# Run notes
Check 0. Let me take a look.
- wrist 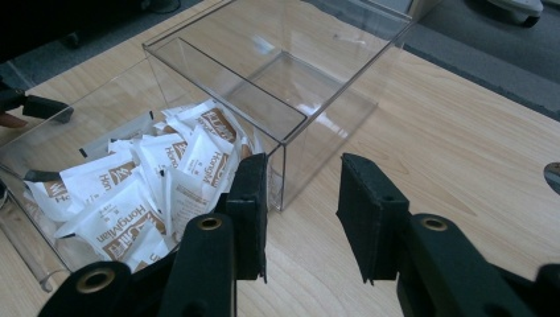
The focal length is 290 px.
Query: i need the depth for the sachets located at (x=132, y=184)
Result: about 20.5 centimetres
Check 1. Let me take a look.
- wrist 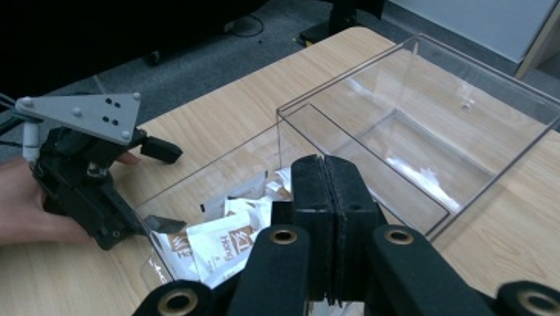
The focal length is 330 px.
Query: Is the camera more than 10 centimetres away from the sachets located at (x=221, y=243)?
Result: yes
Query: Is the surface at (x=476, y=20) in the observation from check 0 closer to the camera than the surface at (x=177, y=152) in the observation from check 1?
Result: no
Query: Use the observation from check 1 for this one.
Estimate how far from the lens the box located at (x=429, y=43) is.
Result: about 33.9 centimetres
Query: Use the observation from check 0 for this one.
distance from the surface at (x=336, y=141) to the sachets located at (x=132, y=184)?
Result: about 19.3 centimetres
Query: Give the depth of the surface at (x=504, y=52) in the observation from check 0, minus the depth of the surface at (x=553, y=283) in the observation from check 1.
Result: 108.9 centimetres
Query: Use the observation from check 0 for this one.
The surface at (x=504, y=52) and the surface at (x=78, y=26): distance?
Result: about 197.8 centimetres
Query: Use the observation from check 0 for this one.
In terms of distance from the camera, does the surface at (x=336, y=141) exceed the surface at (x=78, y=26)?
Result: no
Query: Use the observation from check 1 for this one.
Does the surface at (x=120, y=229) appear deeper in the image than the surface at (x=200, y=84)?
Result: no
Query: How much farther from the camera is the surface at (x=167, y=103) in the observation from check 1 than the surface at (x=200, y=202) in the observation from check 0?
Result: 112.9 centimetres
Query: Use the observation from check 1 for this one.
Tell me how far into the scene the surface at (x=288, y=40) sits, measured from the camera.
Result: about 159.6 centimetres
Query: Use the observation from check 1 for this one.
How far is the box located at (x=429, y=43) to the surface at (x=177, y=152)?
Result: about 29.2 centimetres
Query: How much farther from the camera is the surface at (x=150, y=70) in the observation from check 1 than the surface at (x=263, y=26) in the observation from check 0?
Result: 114.0 centimetres
